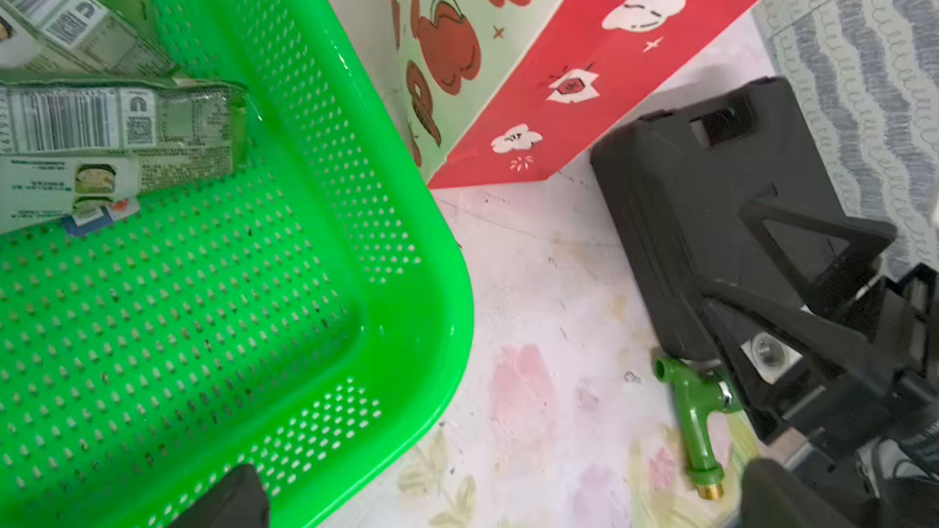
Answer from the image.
If a left-to-right scan line sweeps across the photo, does it pass the gripper after or before the packet at [89, 143]? After.
Would you need to add to the green basket at [45, 382]'s x-coordinate to reach the centre's x? Yes.
If the green basket at [45, 382] were pushed to the right in the image, would it end up nearer the photo's centre? Yes.
